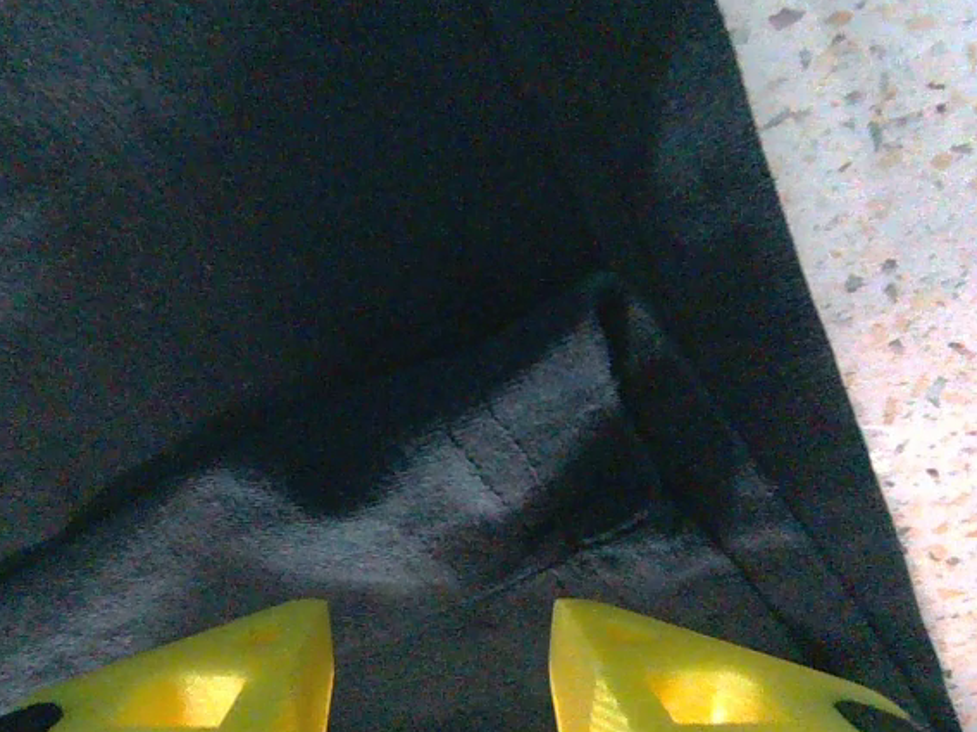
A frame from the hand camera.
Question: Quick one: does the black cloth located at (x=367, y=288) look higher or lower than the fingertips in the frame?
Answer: The black cloth located at (x=367, y=288) is higher in the frame.

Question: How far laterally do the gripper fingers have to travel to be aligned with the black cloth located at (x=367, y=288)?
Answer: Roughly 11 millimetres left.

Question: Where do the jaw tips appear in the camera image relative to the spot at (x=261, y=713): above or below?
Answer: In the camera image, the jaw tips are above the spot at (x=261, y=713).

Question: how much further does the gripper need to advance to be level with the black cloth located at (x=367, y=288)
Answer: I'd say 29 millimetres.

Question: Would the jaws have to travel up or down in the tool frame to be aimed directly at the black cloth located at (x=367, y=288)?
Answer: Shift up.

